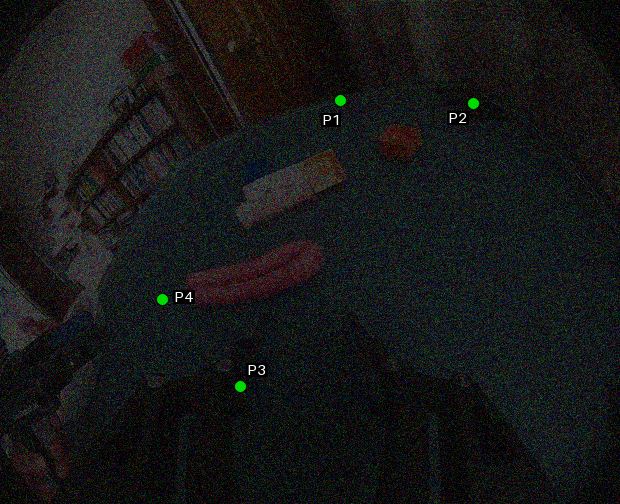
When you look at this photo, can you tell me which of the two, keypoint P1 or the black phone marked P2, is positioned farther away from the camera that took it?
Keypoint P1
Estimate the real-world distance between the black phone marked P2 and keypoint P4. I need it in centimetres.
48.3 cm
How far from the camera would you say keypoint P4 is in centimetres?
21.4 cm
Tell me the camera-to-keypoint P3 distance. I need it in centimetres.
7.0 cm
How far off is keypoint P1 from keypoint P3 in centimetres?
48.9 cm
